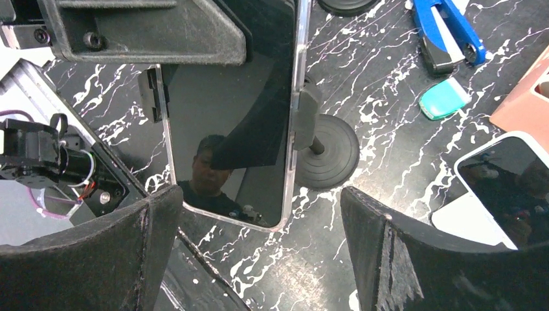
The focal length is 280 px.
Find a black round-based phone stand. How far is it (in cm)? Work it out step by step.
Position in the image: (326, 163)
Endpoints: (310, 189), (347, 124)
Size in pixels = sqrt((347 - 310)^2 + (189 - 124)^2) = 75 px
Actual size ≈ 10.9 cm
Depth = focal length * actual size / size in pixels = 280 * 10.9 / 75 = 40.7 cm
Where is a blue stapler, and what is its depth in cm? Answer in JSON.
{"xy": [450, 41], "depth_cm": 38.6}
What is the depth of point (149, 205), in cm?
11.0
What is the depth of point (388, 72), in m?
0.422
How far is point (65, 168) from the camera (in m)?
0.429
